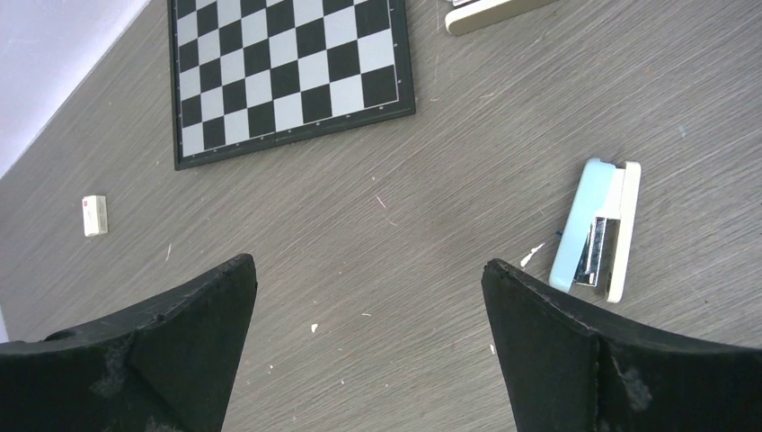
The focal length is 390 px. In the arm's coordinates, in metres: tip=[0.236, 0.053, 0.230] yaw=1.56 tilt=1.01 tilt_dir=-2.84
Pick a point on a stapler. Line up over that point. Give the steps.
Stapler: pixel (604, 202)
Where the gripper would land: (480, 256)
Offset right in the image ≈ 0.096 m
Offset up in the image ≈ 0.040 m
Image right, in the arm's axes = (cos(yaw), sin(yaw)) = (cos(1.56), sin(1.56)) = (0.011, 1.000)
Image up, in the arm's axes = (-sin(yaw), cos(yaw)) = (-1.000, 0.011)
Move = offset right × image right + offset up × image up = 0.096 × (0.011, 1.000) + 0.040 × (-1.000, 0.011) = (-0.039, 0.096) m
Target = tip + move = (0.236, 0.053) + (-0.039, 0.096) = (0.197, 0.149) m
Length of the move = √((-0.039)² + 0.096²) = 0.104 m
Lined up before the move (within 0.02 m)? 0.104 ≥ 0.02, so no
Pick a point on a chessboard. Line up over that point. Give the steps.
Chessboard: pixel (292, 74)
Where the gripper would land: (480, 256)
Offset right in the image ≈ -0.187 m
Offset up in the image ≈ 0.191 m
Image right, in the arm's axes = (cos(yaw), sin(yaw)) = (cos(1.56), sin(1.56)) = (0.011, 1.000)
Image up, in the arm's axes = (-sin(yaw), cos(yaw)) = (-1.000, 0.011)
Move = offset right × image right + offset up × image up = -0.187 × (0.011, 1.000) + 0.191 × (-1.000, 0.011) = (-0.193, -0.185) m
Target = tip + move = (0.236, 0.053) + (-0.193, -0.185) = (0.043, -0.132) m
Length of the move = √((-0.193)² + (-0.185)²) = 0.267 m
Lined up before the move (within 0.02 m)? 0.267 ≥ 0.02, so no
